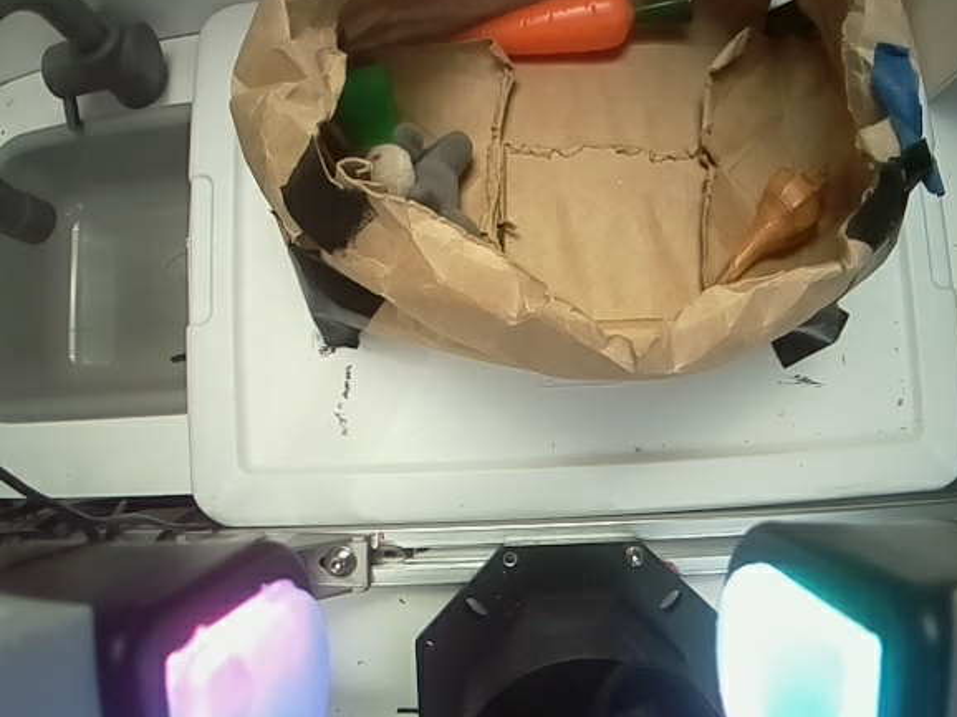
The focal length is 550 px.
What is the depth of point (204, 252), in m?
0.289
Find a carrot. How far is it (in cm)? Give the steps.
Pixel: (580, 22)
Endpoints: (457, 39), (634, 14)
Apparent size = √((634 - 457)² + (39 - 14)²) = 179 px
Physical size ≈ 9.5 cm
Depth = focal length · physical size / apparent size = 550 · 9.5 / 179 = 29.2 cm
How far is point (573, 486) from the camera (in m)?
0.281
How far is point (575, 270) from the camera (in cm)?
28.2
